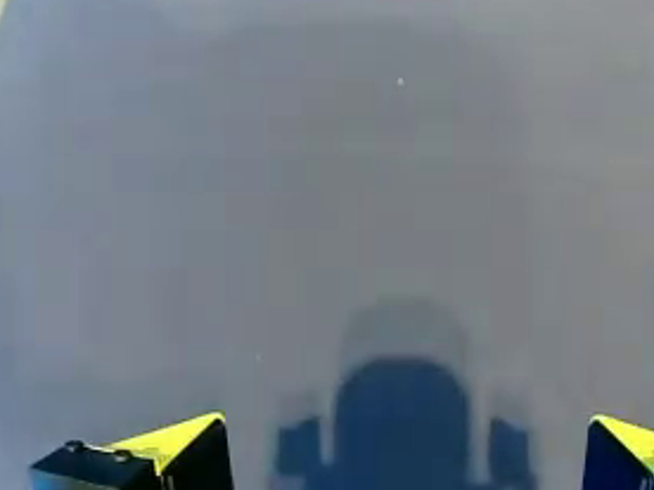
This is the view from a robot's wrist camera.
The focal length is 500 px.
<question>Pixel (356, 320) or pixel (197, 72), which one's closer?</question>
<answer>pixel (356, 320)</answer>
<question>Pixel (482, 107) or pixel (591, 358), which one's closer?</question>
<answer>pixel (591, 358)</answer>
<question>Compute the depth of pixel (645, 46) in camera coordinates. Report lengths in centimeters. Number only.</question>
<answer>25.4</answer>
